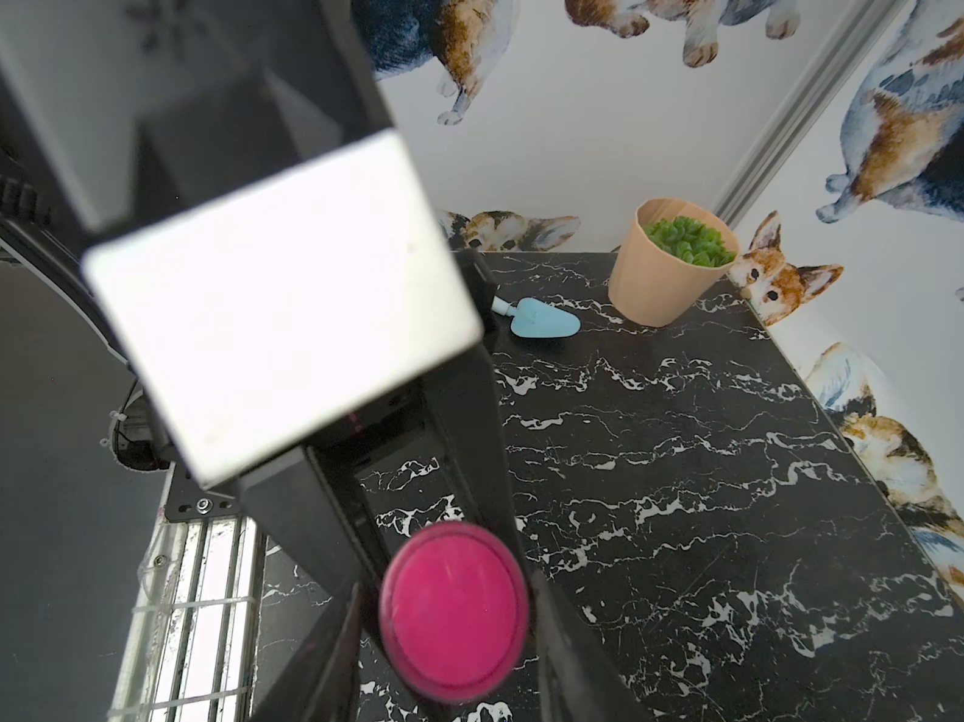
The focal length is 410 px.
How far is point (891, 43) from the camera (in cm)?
47.8
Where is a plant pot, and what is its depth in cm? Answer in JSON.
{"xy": [656, 285], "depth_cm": 52.0}
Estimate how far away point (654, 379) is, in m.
0.538
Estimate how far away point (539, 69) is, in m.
0.495
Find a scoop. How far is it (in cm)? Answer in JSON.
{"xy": [538, 321], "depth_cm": 55.1}
